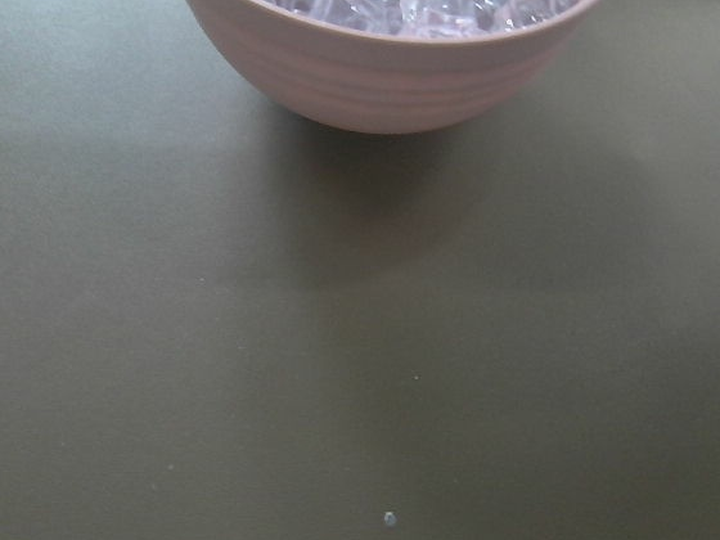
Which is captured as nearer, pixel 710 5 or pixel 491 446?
pixel 491 446

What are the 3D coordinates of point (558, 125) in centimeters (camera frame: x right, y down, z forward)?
(10.4, -7.6, 30.9)

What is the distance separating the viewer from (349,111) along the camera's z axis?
0.722 feet

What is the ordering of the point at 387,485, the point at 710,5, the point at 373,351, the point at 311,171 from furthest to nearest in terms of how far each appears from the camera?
the point at 710,5 > the point at 311,171 > the point at 373,351 > the point at 387,485

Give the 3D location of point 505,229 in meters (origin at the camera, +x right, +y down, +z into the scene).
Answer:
(0.068, -0.019, 0.278)

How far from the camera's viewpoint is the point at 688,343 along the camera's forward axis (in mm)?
266

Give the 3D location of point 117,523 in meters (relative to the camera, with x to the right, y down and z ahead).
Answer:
(-0.083, 0.087, 0.208)

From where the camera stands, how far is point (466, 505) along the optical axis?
222 mm

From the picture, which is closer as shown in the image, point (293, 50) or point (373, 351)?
point (293, 50)

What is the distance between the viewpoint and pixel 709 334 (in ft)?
0.885

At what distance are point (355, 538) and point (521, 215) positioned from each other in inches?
6.30

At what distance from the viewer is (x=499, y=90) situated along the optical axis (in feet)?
0.713

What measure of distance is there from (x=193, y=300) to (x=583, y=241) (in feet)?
0.586

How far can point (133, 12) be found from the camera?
31.2cm

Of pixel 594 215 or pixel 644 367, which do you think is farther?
pixel 594 215

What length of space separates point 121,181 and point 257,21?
4.37 inches

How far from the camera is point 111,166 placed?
0.268 metres

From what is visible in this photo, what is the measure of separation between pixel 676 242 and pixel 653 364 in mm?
67

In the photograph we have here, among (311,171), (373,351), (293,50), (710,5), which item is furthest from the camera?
(710,5)

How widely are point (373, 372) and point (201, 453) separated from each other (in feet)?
0.235

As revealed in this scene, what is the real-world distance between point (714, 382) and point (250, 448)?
20.1 centimetres

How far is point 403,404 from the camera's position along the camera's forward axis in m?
0.237

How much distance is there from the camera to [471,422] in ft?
0.776
